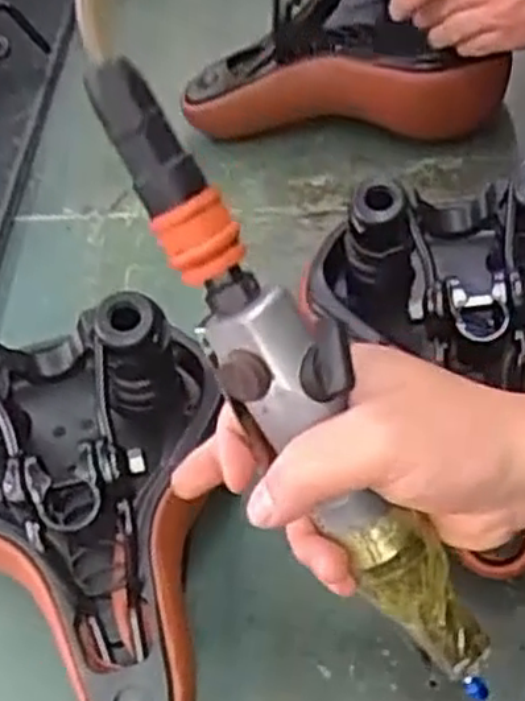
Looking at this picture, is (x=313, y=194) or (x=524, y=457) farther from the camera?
(x=313, y=194)

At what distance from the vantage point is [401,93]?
2.270 ft

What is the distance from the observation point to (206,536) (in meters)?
0.48

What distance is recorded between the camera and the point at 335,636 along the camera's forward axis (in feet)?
1.48

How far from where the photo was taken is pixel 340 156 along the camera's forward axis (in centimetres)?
71.4

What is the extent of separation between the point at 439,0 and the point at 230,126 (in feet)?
0.60

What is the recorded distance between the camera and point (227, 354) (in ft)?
1.07

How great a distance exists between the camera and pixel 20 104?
0.76m

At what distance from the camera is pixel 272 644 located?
1.491ft

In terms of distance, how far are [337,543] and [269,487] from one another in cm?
4.3

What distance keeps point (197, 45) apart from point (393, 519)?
0.74 metres

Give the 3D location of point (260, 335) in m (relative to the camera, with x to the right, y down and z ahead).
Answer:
(0.000, -0.004, 0.320)

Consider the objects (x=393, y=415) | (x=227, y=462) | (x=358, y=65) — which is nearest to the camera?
(x=393, y=415)

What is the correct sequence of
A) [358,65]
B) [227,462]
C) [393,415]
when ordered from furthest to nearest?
[358,65] > [227,462] > [393,415]

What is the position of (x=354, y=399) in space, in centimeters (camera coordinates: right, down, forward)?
(3.4, 1.9, 32.7)

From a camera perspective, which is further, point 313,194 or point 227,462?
point 313,194

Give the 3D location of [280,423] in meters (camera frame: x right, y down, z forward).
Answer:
(0.007, 0.028, 0.332)

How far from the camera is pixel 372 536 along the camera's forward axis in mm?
341

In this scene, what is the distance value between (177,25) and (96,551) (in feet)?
2.17

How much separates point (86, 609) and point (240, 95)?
435mm

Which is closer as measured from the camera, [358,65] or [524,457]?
[524,457]

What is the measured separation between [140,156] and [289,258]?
0.35 meters

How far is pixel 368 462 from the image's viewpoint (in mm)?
306
